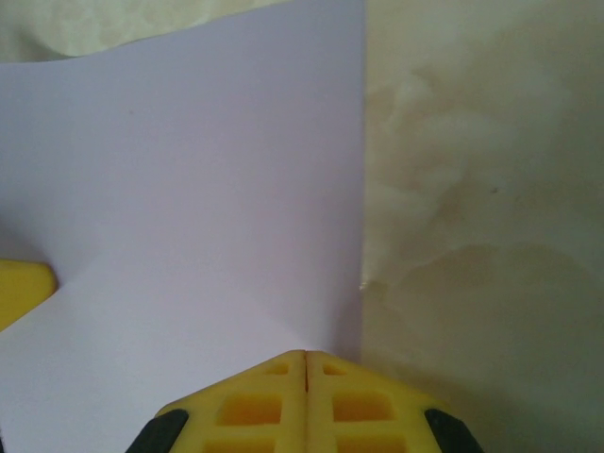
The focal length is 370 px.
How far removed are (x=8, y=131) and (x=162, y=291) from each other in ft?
0.488

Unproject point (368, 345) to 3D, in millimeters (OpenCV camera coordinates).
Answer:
(16, 28, 90)

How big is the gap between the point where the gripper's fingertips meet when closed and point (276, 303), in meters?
0.022

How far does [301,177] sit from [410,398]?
5.2 cm

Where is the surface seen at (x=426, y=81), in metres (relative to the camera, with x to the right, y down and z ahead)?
(0.022, -0.026, 0.065)

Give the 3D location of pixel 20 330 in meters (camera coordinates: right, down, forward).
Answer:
(-0.154, 0.055, 0.201)

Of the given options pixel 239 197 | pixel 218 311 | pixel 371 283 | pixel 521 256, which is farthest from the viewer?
pixel 218 311

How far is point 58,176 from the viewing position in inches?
7.22

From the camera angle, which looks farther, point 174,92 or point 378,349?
point 174,92

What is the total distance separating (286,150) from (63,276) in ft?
0.493

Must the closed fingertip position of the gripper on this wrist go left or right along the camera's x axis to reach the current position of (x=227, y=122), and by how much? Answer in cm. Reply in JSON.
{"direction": "left", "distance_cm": 2.1}

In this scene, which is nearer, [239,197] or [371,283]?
[371,283]

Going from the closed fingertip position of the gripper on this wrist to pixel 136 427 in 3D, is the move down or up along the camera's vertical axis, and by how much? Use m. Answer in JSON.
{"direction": "down", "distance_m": 0.056}

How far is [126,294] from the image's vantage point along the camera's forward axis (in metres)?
0.166

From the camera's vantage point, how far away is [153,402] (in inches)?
6.49

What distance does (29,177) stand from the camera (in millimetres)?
192

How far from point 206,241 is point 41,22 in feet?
0.416

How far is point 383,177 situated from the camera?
7.6cm

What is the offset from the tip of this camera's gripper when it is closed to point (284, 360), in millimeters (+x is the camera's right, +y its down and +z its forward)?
(-5, -6, -9)

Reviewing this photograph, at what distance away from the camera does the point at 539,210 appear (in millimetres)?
60

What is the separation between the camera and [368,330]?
0.292ft

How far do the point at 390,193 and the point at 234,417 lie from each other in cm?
5.4

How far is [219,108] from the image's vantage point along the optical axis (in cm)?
10.1

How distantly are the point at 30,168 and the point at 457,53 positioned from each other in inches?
8.44

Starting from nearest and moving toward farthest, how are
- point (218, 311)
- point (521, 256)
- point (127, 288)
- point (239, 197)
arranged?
point (521, 256) → point (239, 197) → point (218, 311) → point (127, 288)

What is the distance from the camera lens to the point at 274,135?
0.091 meters

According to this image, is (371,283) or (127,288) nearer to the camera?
(371,283)
